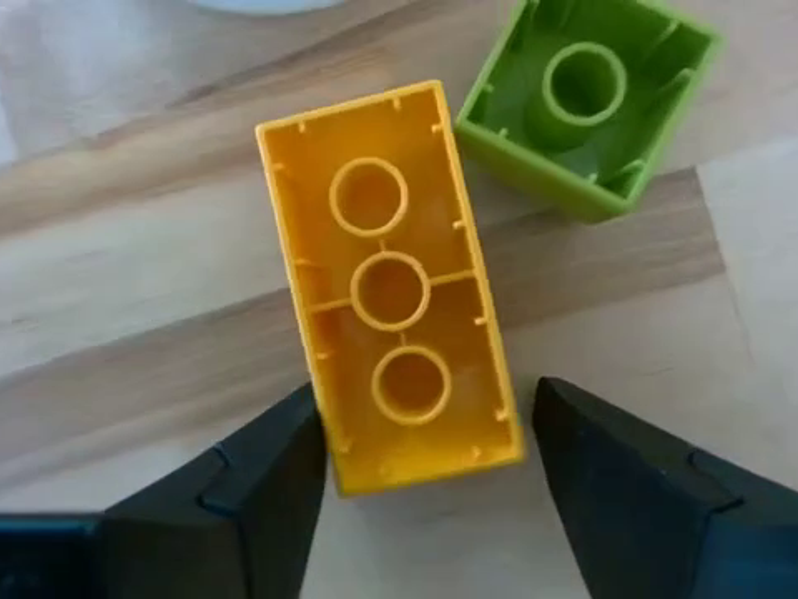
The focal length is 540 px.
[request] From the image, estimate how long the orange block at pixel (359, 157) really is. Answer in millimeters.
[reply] About 63 mm, I think.
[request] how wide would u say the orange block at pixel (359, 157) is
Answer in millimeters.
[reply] Approximately 31 mm.
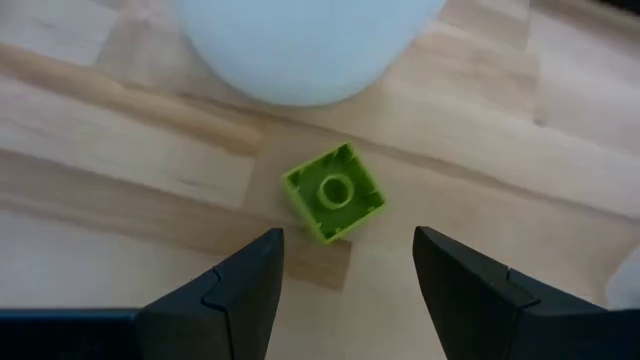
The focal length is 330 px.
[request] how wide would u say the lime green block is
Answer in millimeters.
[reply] Approximately 33 mm.
